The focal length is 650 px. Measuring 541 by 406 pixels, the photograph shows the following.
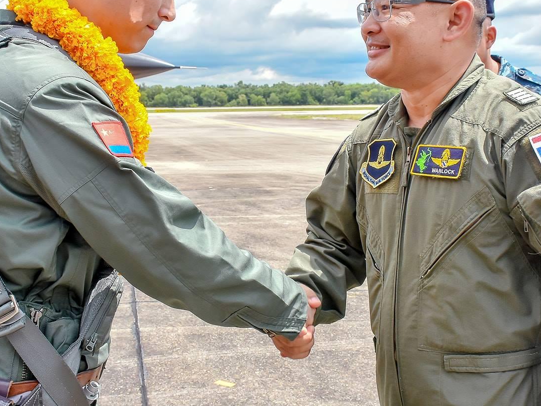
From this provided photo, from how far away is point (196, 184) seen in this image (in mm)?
13436

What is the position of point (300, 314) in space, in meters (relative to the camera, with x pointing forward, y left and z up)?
(2.01, -0.09, -0.34)

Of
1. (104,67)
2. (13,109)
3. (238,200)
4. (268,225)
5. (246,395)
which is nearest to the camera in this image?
(13,109)

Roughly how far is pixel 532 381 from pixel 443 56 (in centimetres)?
99

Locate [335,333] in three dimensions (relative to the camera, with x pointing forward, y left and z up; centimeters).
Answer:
(536, -53, -105)

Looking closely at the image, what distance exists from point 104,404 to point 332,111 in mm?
74076

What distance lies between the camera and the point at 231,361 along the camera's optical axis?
4.78 metres

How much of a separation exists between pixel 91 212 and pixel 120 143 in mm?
196

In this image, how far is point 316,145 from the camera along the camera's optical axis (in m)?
24.8

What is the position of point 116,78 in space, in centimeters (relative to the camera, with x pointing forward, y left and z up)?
(200, 48, 39)

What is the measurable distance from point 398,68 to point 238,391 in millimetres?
2843

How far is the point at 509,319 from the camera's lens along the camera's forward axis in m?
1.85

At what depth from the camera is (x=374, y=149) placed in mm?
2261

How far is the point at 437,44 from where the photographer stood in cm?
203

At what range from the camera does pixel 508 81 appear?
6.75 feet

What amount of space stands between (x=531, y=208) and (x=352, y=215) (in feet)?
2.84

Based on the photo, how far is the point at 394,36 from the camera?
2.05 meters

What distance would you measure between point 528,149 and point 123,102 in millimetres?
1209

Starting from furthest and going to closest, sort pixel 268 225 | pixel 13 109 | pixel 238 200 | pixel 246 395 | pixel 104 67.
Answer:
pixel 238 200
pixel 268 225
pixel 246 395
pixel 104 67
pixel 13 109

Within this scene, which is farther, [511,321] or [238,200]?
[238,200]

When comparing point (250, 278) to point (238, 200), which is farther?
point (238, 200)

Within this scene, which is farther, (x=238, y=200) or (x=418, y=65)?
(x=238, y=200)

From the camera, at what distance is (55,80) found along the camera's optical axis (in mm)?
1647
